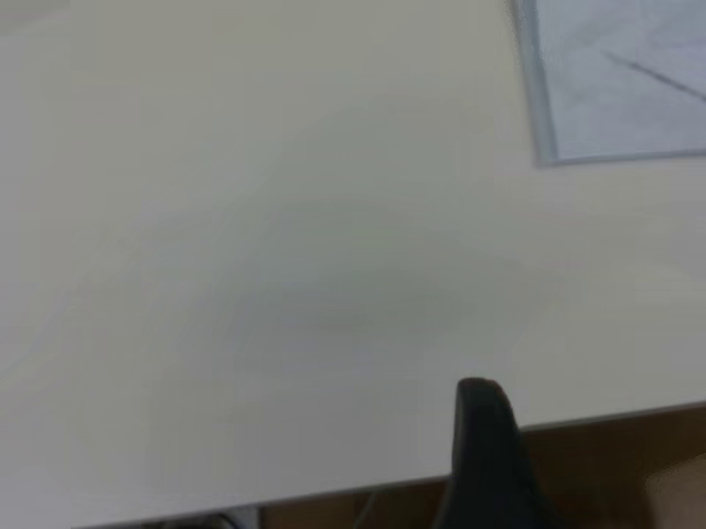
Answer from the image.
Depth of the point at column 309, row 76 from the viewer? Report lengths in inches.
23.5 in
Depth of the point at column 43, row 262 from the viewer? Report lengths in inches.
20.6 in
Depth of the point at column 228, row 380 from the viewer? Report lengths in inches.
19.0 in
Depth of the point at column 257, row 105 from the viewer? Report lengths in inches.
23.0 in
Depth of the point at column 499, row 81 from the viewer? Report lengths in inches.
23.2 in
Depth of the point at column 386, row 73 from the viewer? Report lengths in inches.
23.5 in
